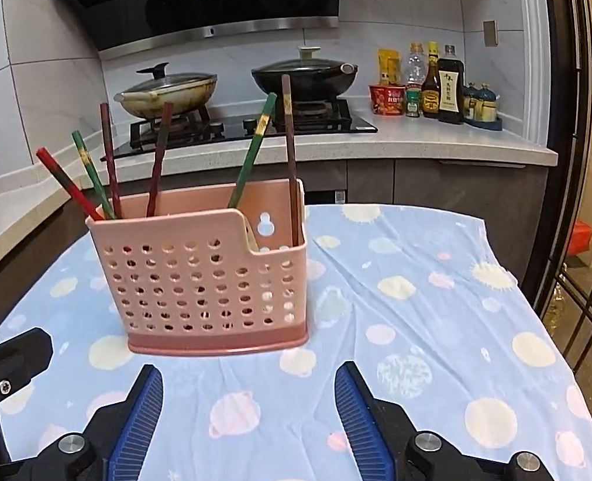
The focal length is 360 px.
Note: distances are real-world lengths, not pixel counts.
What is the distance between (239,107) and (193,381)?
1.19 m

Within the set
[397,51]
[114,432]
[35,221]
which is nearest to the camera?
[114,432]

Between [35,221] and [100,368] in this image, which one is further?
[35,221]

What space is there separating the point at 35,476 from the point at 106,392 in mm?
271

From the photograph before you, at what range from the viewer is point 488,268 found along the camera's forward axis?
1.458ft

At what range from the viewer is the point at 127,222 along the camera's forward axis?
26.0cm

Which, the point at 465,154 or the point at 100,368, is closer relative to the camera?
the point at 100,368

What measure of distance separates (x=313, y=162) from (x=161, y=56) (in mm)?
821

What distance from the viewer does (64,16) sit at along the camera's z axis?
0.87 meters

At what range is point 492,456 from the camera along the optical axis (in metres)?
0.21

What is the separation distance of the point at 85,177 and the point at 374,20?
1.14 metres

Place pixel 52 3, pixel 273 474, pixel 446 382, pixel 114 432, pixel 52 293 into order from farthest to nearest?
pixel 52 3, pixel 52 293, pixel 446 382, pixel 273 474, pixel 114 432

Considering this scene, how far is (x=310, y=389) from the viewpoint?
0.943ft

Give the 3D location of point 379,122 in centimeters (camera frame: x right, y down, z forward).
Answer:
(26.0, -36.3, 105.6)

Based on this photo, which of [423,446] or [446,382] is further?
[446,382]

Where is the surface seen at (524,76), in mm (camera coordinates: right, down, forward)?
(726, -528, 886)

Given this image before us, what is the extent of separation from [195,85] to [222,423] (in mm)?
947

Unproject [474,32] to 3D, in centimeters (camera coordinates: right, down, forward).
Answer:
(70.8, -81.1, 110.8)

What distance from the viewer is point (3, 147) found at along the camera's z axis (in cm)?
73.7

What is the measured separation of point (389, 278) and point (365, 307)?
0.07 meters

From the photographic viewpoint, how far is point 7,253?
0.52 meters

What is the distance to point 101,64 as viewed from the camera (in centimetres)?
116.3

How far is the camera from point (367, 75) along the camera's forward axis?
1.28 meters
